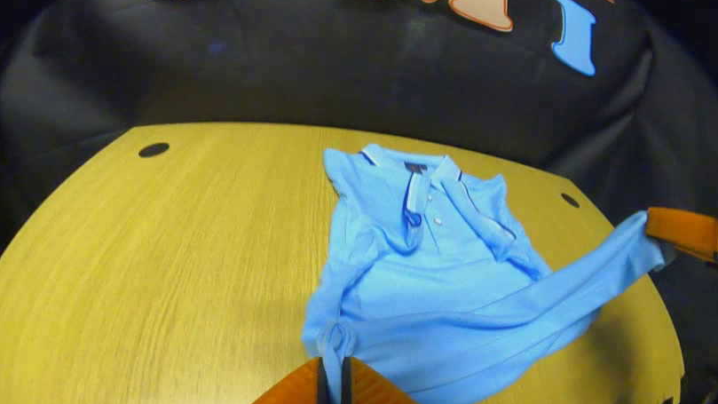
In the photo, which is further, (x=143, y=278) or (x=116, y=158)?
(x=116, y=158)

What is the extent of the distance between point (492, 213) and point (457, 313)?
0.721 ft

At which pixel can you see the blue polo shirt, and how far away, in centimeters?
[433, 278], 25.0 centimeters

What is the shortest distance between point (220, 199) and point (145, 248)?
0.354ft

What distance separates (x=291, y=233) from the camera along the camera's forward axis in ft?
0.888

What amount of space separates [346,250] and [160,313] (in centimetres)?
17.2

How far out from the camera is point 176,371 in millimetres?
130

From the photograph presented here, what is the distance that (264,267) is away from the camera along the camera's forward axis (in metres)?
0.229

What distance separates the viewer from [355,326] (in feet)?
0.578

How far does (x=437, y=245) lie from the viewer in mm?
291

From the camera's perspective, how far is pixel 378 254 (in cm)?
25.6

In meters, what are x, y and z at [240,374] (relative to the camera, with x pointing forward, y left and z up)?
(0.143, 0.079, -0.127)

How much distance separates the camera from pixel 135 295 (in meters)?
0.171

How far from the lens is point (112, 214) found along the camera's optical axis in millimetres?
243

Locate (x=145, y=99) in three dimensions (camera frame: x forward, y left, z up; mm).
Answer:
(411, 408, 256)

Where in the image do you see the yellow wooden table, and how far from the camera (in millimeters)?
(126, 278), 182 millimeters

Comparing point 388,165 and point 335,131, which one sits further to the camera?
point 335,131

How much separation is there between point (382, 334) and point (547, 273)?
0.730 ft
